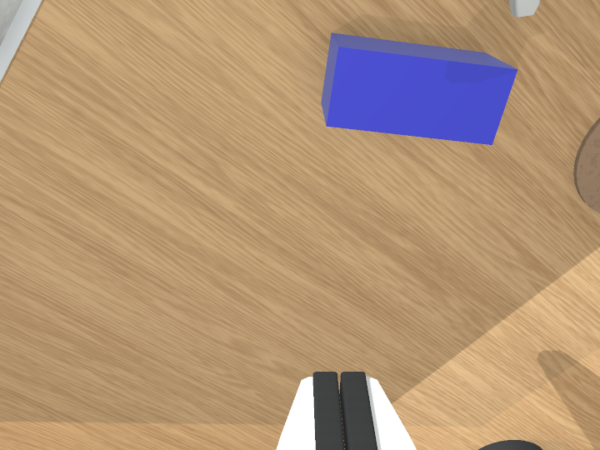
[request] Please estimate how far the block at pixel (414, 89) lies from pixel (555, 407).
[reply] 0.376m.
[request] Estimate the camera's range to the block at pixel (414, 89).
[reply] 0.260m.
[request] Is the camera more than 0.2m away from pixel (3, 268)? Yes or no?
[reply] Yes.
[request] Quick one: depth of pixel (555, 407)?
[reply] 0.466m.
[request] I'm wondering how far pixel (593, 36) is from pixel (3, 268).
[reply] 0.446m.
[request] What is the direct line distance between pixel (92, 204) and pixel (507, 104)?
[reply] 0.297m.
[request] Has pixel (507, 104) got more than 0.25m of space between it and the camera? Yes or no?
[reply] Yes.
[request] Depth of pixel (593, 36) from the viewer?
[reply] 0.294m.
